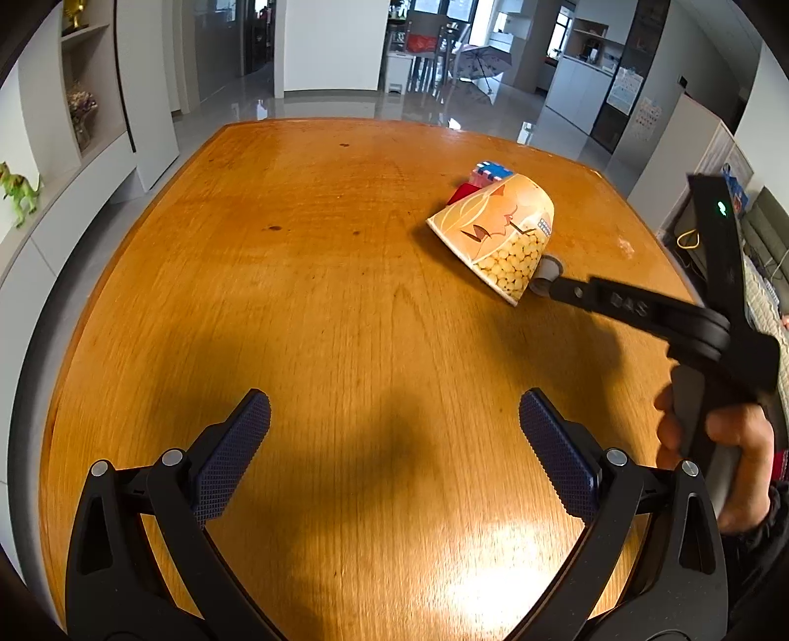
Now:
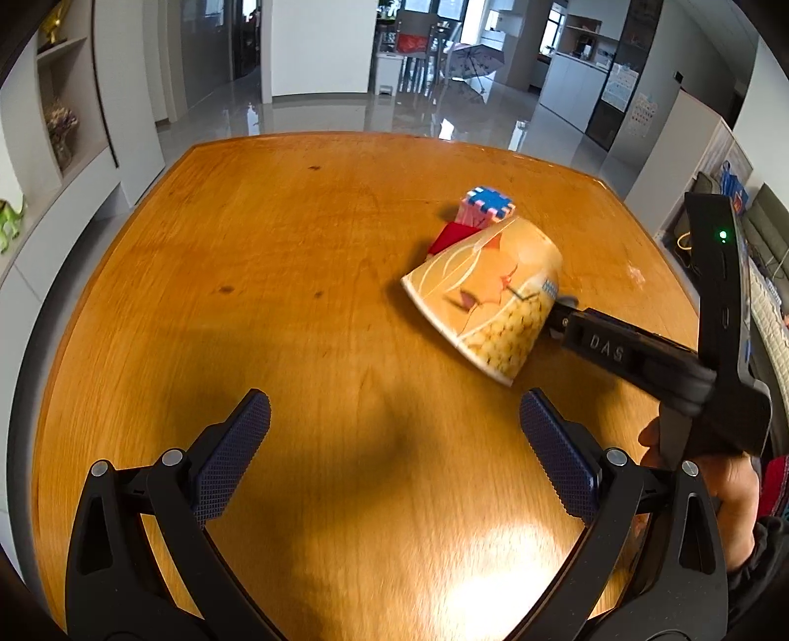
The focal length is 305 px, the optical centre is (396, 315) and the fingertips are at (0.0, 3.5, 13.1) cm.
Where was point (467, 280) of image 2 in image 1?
[478, 217]
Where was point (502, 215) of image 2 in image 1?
[505, 178]
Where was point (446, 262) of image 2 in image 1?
[462, 206]
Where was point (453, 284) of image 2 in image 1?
[467, 221]
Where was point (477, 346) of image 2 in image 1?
[488, 269]
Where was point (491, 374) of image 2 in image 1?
[500, 292]
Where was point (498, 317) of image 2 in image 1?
[504, 246]
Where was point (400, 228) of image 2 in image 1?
[422, 191]
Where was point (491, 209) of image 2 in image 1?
[497, 177]
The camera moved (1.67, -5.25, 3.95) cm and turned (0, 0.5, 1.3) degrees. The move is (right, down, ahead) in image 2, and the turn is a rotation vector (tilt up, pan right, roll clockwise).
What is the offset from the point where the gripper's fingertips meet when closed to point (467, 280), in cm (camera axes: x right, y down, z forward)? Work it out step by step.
In image 1: (478, 217)
Lens distortion: too large to triangulate
Depth: about 17.1 cm
Right of the camera: about 4.1 cm
Down from the camera: about -2.1 cm
Offset = (right, down, depth) - fingertips = (4.1, -2.1, 17.1) - (0.0, 3.5, 13.1) = (4.1, -5.6, 4.0) cm
Would the fingertips close on that exact spot? no
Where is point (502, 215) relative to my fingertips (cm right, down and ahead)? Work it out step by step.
In image 1: (505, 178)
Lens distortion: too large to triangulate
Depth: about 23.2 cm
Right of the camera: about 8.8 cm
Down from the camera: about -8.3 cm
Offset = (right, down, depth) - fingertips = (8.8, -8.3, 23.2) - (0.0, 3.5, 13.1) = (8.8, -11.8, 10.1) cm
Would the fingertips close on that exact spot? no
